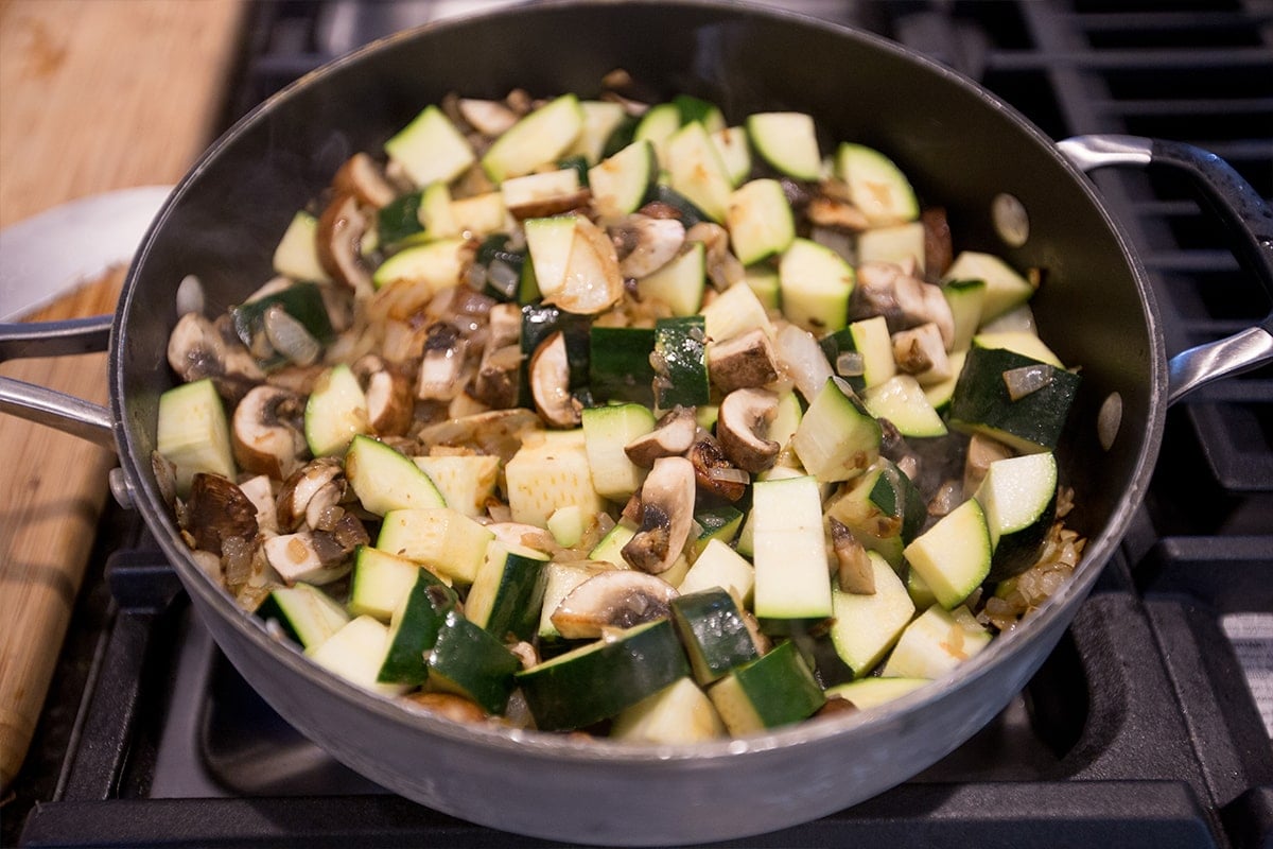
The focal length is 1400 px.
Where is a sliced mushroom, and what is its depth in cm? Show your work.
Location: (612, 604)
Edges: (553, 619), (675, 588)
Size in pixels = √((675 − 553)² + (619 − 588)²) = 126 px
Real size ≈ 3.6 cm
Depth = focal length × real size ÷ size in pixels = 1400 × 3.6 ÷ 126 = 40.0 cm
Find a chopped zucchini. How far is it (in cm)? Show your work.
Location: (604, 676)
Edges: (528, 706), (680, 645)
Size in pixels = √((680 − 528)² + (706 − 645)²) = 164 px
Real size ≈ 4.3 cm
Depth = focal length × real size ÷ size in pixels = 1400 × 4.3 ÷ 164 = 36.7 cm
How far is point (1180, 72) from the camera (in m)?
0.590
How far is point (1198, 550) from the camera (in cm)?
44.5
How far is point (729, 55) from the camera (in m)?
0.529
